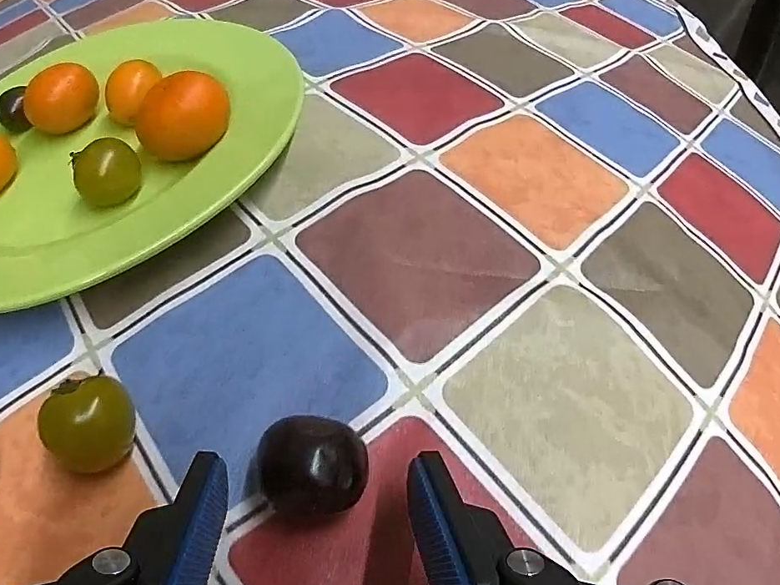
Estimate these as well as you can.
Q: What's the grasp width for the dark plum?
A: Roughly 2.8 cm.
